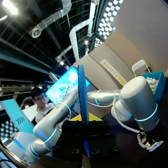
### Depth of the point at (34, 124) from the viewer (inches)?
79.2 in

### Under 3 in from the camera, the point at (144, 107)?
no

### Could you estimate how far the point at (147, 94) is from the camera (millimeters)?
136 mm

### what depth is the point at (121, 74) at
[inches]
87.4 in

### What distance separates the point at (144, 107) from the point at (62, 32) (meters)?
6.716 m

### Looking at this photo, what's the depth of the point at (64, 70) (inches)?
329.3 in

